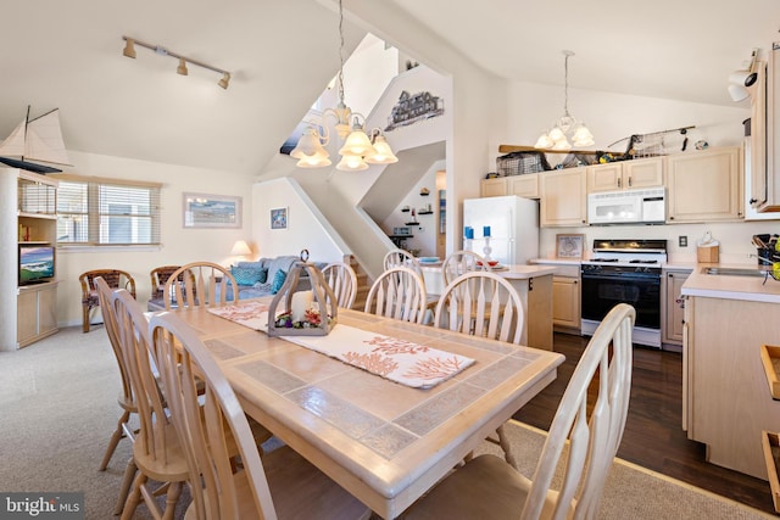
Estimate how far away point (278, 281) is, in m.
4.83
